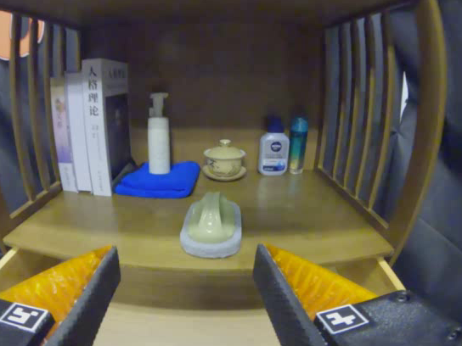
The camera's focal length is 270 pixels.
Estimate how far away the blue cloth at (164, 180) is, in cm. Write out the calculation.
Physical span ≈ 14.2 cm
Edge pixels: (121, 180), (196, 180)
Apparent span = 196 − 121 = 75 px
Distance = focal length × physical span ÷ apparent span = 270 × 14.2 ÷ 75 = 51.1 cm
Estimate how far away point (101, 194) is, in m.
0.477
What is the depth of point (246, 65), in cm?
55.1
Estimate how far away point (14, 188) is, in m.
0.995
